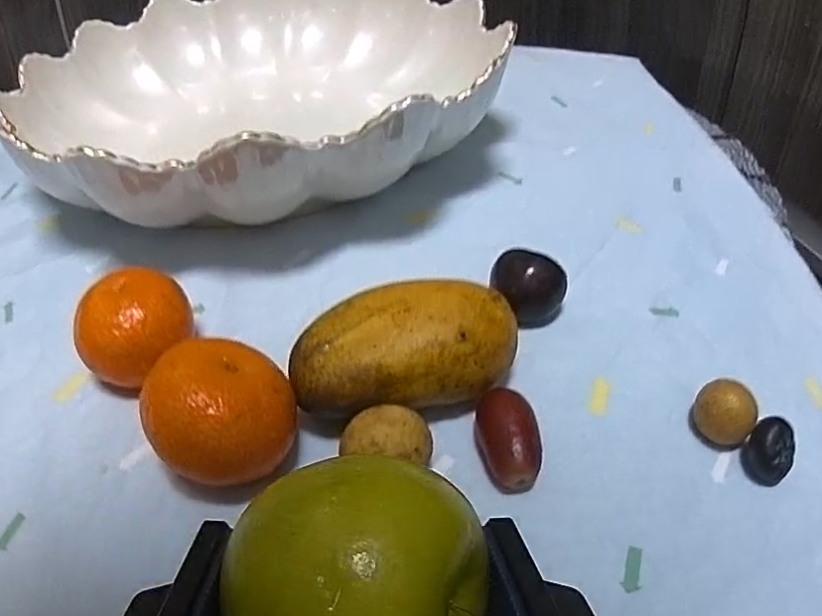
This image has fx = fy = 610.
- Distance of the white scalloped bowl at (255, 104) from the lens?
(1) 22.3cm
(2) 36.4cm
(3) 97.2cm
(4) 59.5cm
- 2
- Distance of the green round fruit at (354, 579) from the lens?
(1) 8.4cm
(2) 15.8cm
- 1
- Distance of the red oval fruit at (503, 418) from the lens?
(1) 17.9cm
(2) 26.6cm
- 1
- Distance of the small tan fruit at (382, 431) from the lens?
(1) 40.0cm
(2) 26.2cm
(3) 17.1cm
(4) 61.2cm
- 3
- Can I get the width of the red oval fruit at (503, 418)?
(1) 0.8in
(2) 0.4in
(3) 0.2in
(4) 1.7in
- 1
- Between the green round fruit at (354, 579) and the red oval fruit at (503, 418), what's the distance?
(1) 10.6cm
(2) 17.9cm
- 1
